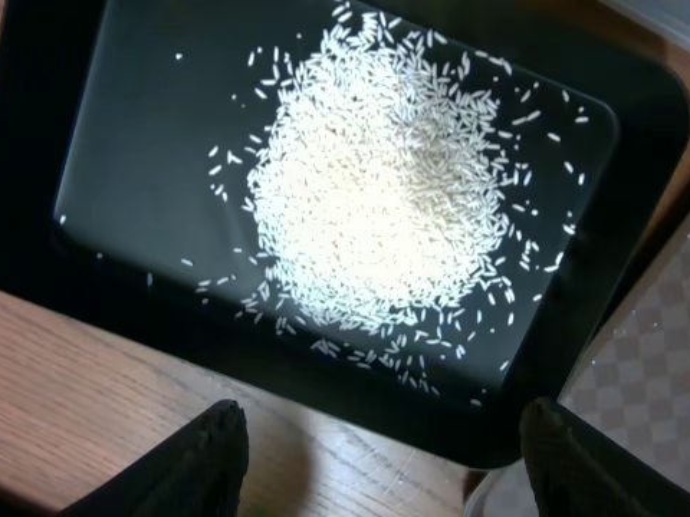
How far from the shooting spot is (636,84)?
18.2 cm

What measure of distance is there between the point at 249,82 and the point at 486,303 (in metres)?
0.157

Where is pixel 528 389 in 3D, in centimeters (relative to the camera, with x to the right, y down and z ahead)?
(9.1, 6.5, 22.5)

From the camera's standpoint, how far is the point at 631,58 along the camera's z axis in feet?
0.562

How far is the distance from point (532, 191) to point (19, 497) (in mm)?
339

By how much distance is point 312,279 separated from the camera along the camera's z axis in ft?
0.778

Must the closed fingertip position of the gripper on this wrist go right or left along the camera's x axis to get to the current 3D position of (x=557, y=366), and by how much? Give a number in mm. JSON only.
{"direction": "right", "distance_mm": 91}

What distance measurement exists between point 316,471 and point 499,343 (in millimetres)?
125

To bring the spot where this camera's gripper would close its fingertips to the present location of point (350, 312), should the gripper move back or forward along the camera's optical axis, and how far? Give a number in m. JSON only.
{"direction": "forward", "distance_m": 0.144}

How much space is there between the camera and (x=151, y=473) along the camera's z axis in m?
0.067

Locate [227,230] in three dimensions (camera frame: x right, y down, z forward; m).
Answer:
(-0.058, -0.014, 0.238)

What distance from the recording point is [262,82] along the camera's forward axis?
8.79 inches

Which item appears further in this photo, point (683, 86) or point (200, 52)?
point (200, 52)

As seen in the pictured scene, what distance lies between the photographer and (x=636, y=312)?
222 millimetres

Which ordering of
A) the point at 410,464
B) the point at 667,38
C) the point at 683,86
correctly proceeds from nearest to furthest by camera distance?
1. the point at 683,86
2. the point at 667,38
3. the point at 410,464

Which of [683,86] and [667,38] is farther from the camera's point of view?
[667,38]

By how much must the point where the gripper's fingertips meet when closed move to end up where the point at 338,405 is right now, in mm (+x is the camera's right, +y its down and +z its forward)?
(-9, 34, 119)

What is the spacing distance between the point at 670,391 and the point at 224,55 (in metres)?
0.278

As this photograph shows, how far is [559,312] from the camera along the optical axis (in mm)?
220

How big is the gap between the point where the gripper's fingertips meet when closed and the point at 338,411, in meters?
0.119

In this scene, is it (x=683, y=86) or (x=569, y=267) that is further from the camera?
(x=569, y=267)

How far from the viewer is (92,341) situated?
10.35 inches

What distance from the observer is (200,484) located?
7.9 centimetres

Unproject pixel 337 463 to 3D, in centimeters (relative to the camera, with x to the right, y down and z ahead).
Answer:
(-0.4, 11.4, 26.1)

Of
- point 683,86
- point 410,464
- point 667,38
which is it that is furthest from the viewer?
point 410,464

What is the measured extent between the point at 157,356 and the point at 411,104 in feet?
0.616

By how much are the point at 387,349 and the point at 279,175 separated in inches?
4.05
